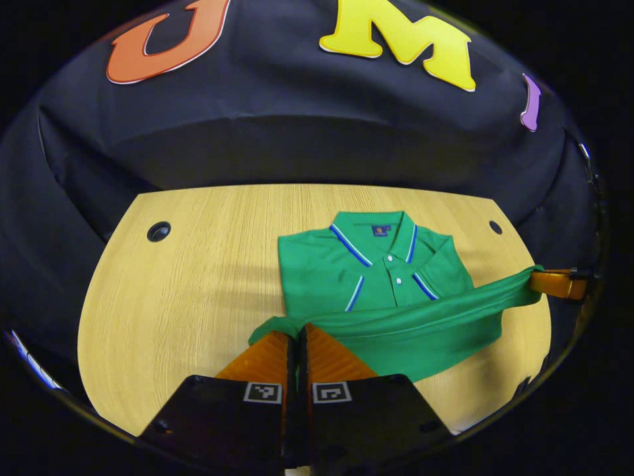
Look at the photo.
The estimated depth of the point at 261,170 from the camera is 41.9 centimeters.
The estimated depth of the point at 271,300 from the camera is 28.0 centimeters.
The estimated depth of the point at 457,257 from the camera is 36.1 centimeters.
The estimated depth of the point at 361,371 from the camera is 8.2 centimeters.
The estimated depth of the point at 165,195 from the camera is 40.6 centimeters.
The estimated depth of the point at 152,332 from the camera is 20.8 centimeters.
